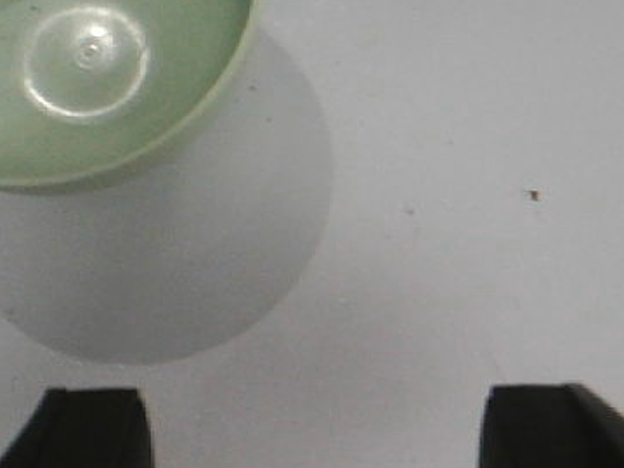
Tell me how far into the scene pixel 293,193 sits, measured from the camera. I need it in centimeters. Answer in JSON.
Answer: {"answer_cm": 29.8}
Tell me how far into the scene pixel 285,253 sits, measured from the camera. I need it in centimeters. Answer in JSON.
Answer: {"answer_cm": 29.3}
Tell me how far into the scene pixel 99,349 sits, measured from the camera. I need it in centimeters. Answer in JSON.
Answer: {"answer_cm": 28.4}
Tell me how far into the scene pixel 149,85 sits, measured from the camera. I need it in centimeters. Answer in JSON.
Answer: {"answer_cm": 31.1}
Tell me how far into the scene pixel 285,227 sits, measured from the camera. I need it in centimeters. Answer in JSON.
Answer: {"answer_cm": 29.5}
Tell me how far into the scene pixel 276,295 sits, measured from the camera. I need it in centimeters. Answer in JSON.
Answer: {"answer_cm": 28.9}
